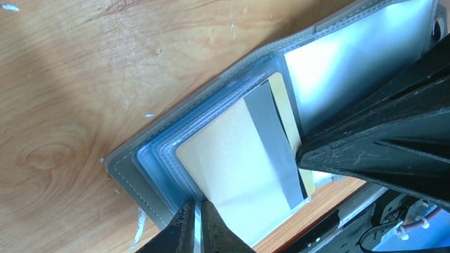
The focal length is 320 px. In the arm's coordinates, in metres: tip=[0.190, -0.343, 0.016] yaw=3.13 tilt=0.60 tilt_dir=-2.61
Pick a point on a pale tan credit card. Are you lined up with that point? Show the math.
Pale tan credit card: pixel (227, 159)
Where the gripper would land if it went straight down: (185, 195)
Gap right in the image ≈ 0.014 m
Gap up in the image ≈ 0.023 m
Image right, in the arm's axes = (cos(yaw), sin(yaw)) = (cos(3.13), sin(3.13)) = (-1.000, 0.012)
Image up, in the arm's axes = (-sin(yaw), cos(yaw)) = (-0.012, -1.000)
Move = gap right × image right + gap up × image up = 0.014 × (-1.000, 0.012) + 0.023 × (-0.012, -1.000) = (-0.014, -0.023) m
Target = tip + move = (0.190, -0.343) + (-0.014, -0.023) = (0.176, -0.366) m
Distance to move = √((-0.014)² + (-0.023)²) = 0.027 m
Lined up (within 0.02 m)? 0.027 ≥ 0.02, so no
